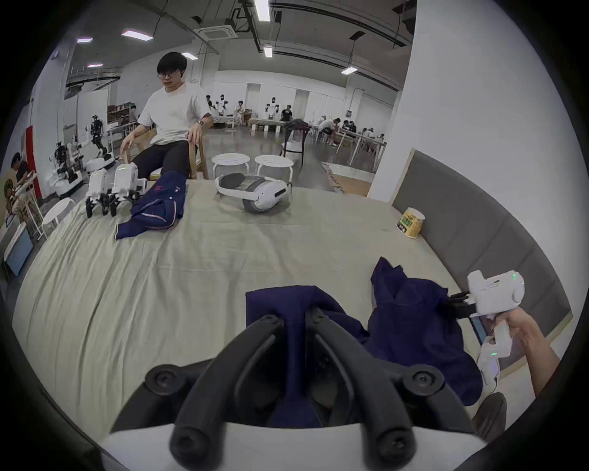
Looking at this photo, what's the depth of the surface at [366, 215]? ~78 centimetres
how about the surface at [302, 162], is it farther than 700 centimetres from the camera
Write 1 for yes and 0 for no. 0
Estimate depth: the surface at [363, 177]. ~304 centimetres
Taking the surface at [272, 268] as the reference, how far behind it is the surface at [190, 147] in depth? ~39 centimetres
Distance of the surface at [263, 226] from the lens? ~56 centimetres
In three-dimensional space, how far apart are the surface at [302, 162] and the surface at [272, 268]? ~279 centimetres
